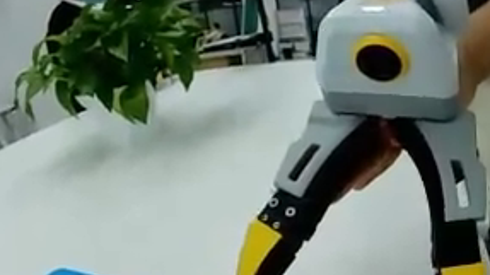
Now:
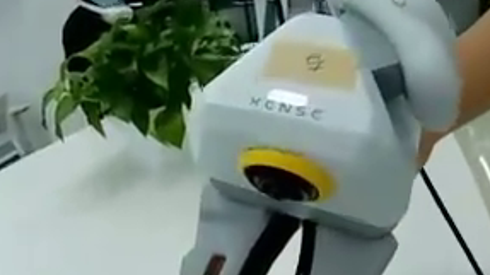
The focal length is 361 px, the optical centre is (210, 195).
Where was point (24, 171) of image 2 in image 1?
[5, 156]
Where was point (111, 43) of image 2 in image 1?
[82, 26]
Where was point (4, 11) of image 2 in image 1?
out of view
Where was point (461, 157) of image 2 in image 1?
hidden
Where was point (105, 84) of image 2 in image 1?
[73, 64]
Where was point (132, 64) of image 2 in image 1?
[96, 41]
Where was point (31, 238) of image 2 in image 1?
[1, 211]
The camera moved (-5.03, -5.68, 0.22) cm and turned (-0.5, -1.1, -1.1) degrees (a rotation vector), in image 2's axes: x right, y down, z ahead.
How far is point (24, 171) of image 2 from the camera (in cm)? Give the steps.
Same point in image 1: (5, 156)
Lens distortion: too large to triangulate
Depth: about 92.7 cm
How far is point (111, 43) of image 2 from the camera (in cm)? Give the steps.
Same point in image 1: (82, 26)
Lens distortion: too large to triangulate
Depth: about 63.5 cm
